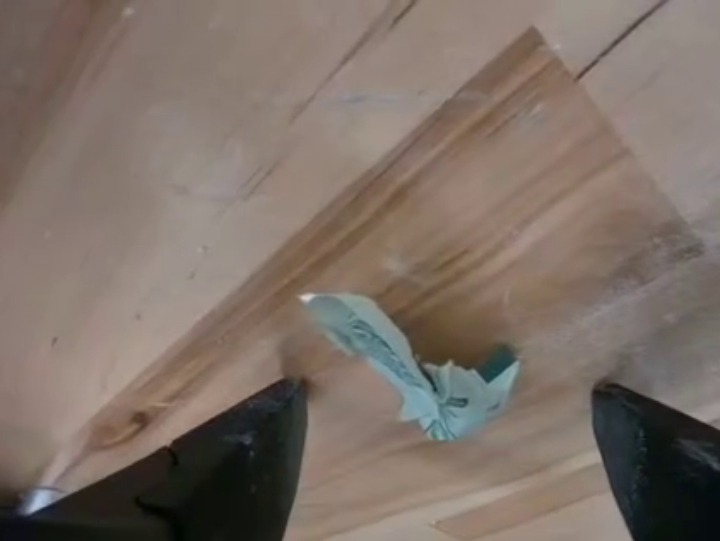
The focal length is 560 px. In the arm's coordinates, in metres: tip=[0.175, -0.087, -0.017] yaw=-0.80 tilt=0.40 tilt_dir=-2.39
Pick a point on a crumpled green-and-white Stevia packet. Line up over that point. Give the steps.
Crumpled green-and-white Stevia packet: at (416, 367)
Going straight down, the gripper lands at: (462, 409)
Gap right in the image ≈ -0.009 m
Gap up in the image ≈ 0.015 m
Image right, in the arm's axes = (cos(yaw), sin(yaw)) = (cos(-0.80), sin(-0.80)) = (0.697, -0.717)
Image up, in the arm's axes = (-sin(yaw), cos(yaw)) = (0.717, 0.697)
Move = gap right × image right + gap up × image up = -0.009 × (0.697, -0.717) + 0.015 × (0.717, 0.697) = (0.004, 0.017) m
New position = tip + move = (0.175, -0.087) + (0.004, 0.017) = (0.179, -0.070) m
Length of the move = √(0.004² + 0.017²) = 0.017 m
Lined up before the move (within 0.02 m)? 0.017 < 0.02, so yes
